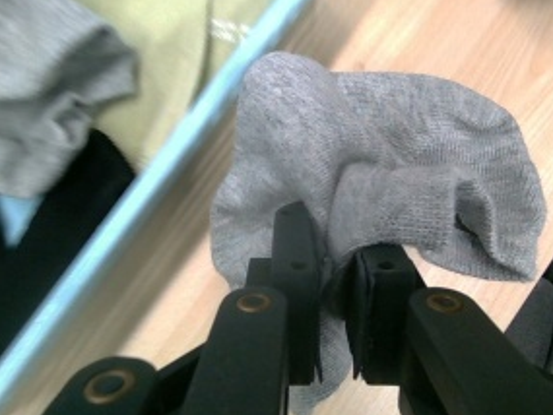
Q1. Say which is more distant from the camera: the surface at (37, 111) or the surface at (536, 31).
A1. the surface at (536, 31)

Q2. What's the depth to the surface at (272, 381)? Round it.
A2. about 5 cm

Q3. How far from the camera would you say the surface at (439, 315) is? Round it.
A3. about 7 cm

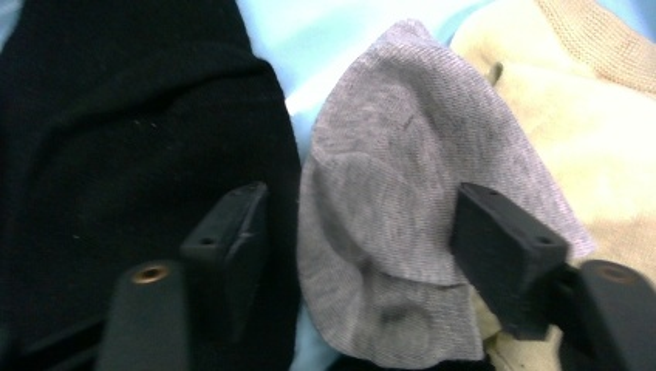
Q4. What's the depth to the surface at (483, 277)? Round it.
A4. about 8 cm

Q5. How far from the camera would you say the surface at (427, 275) is? Round it.
A5. about 8 cm

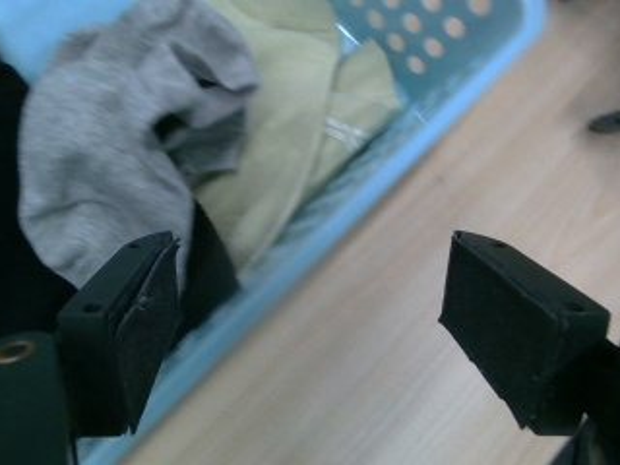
Q6. What's the depth to the surface at (45, 227)? Round it.
A6. about 16 cm

Q7. How far from the camera would you say the surface at (28, 192) is? Round it.
A7. about 15 cm

